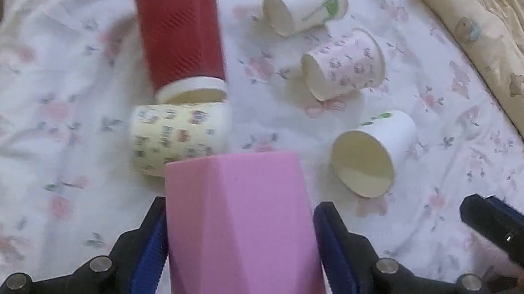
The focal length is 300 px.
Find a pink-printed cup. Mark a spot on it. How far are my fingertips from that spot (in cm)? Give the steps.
Where the fingertips would meet: at (242, 208), depth ~ 13.1 cm
Pink-printed cup: at (349, 64), depth ~ 27.7 cm
Forward = object depth - fingertip depth = 27.7 - 13.1 = 14.6 cm
Right of the fingertips ~ 10.3 cm
Down from the fingertips ~ -9.9 cm
Distance = sqrt(forward**2 + right**2 + down**2) = sqrt(14.6**2 + 10.3**2 + (-9.9)**2) = 20.4 cm
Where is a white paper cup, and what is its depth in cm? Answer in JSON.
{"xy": [368, 154], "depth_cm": 25.5}
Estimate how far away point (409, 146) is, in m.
0.267
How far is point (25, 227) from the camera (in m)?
0.175
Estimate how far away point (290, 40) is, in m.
0.334
